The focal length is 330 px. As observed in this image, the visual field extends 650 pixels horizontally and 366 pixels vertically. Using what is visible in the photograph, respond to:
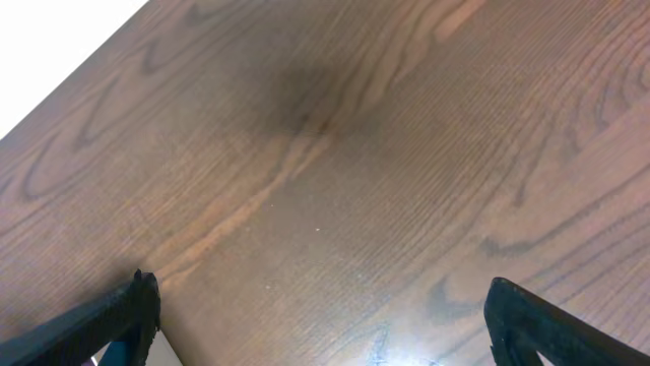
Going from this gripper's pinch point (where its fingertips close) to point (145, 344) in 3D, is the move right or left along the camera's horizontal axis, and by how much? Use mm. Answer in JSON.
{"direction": "left", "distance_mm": 48}

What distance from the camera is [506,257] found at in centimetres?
31.4

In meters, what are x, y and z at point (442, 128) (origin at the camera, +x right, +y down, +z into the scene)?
(0.128, -0.056, 0.350)

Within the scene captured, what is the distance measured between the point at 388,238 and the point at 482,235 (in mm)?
91

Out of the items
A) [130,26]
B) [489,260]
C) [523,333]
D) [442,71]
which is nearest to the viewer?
[523,333]

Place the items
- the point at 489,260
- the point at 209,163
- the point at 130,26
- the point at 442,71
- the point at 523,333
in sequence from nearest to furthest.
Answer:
the point at 523,333 → the point at 489,260 → the point at 442,71 → the point at 209,163 → the point at 130,26

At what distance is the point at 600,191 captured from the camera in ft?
1.011

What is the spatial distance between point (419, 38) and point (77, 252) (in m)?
0.491

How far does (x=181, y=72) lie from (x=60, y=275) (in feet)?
0.979

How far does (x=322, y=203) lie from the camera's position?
36.0 centimetres

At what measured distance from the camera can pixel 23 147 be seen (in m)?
0.461

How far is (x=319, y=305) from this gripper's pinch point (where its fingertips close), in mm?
262

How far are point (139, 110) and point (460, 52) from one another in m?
0.404

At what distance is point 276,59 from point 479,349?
15.03 inches

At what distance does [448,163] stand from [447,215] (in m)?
0.054

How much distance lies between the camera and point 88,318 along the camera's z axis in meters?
0.071

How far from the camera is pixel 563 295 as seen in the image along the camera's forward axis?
0.979ft

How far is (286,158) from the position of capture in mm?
379

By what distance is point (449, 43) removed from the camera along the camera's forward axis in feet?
1.202

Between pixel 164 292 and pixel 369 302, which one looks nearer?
pixel 369 302

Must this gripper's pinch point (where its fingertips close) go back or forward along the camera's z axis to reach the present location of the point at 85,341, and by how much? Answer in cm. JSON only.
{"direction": "back", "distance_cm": 2.7}

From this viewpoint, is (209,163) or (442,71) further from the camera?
(209,163)

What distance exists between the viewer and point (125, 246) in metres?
0.399

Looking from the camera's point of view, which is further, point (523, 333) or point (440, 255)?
point (440, 255)

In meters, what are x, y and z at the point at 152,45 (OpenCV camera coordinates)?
(-0.234, -0.188, 0.452)

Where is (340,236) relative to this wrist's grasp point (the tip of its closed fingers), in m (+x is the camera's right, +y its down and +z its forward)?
(0.020, 0.023, 0.254)

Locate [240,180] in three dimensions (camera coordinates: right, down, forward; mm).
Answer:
(-96, -1, 385)
